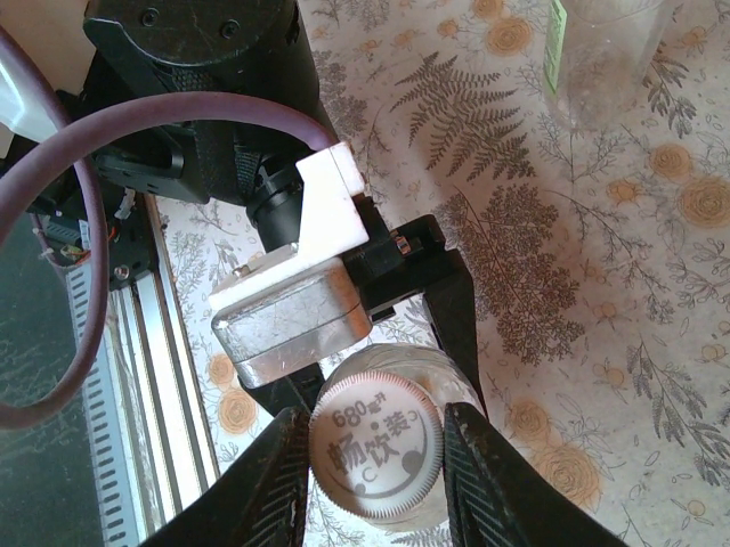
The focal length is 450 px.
What's the distance to the point at (124,32) from the camera position?
Answer: 13.9 cm
What's the distance to the point at (675,402) from the camera position?
Answer: 29.3 cm
What's the distance to the point at (686,386) from the camera position?
Answer: 29.4 cm
What's the distance to the point at (497,67) from the camera position?
Answer: 38.9 cm
What's the distance to the point at (622,218) from the camera position?
Answer: 33.0 cm
